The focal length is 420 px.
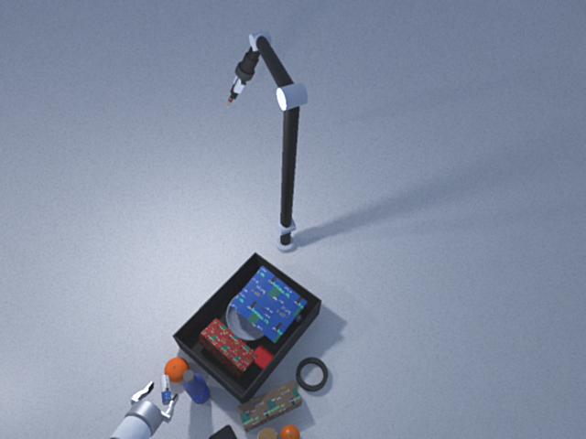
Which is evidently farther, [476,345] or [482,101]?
[482,101]

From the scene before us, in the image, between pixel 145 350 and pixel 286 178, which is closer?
pixel 286 178

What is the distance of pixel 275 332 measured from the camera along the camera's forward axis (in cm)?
134.9

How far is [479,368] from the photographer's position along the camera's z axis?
1.434 m

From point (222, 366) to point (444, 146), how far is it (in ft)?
4.675

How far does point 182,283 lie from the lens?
62.27 inches

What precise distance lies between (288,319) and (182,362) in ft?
1.205

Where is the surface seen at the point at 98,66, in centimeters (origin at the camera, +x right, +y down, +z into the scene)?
(-106.6, -84.0, 231.1)

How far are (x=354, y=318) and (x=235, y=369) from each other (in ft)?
1.503

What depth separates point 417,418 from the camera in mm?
1339

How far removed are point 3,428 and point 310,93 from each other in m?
1.883

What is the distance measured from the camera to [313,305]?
149.7cm

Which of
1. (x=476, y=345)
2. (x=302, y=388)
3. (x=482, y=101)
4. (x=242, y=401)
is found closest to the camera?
(x=242, y=401)

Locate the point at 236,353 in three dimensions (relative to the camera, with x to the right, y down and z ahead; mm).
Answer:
(-181, 431, 1356)

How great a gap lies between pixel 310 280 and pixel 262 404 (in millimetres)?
490

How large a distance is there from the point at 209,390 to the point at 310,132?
1259 mm

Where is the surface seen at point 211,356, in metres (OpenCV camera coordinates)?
(-0.274, 0.464, 1.429)

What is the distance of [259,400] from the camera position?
1.291 metres

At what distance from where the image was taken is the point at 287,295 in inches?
54.32

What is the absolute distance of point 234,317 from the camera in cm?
144.8

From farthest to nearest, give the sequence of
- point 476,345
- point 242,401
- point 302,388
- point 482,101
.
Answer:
point 482,101 → point 476,345 → point 302,388 → point 242,401

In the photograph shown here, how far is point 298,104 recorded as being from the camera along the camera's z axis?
1.056 metres

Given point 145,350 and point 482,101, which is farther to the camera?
point 482,101
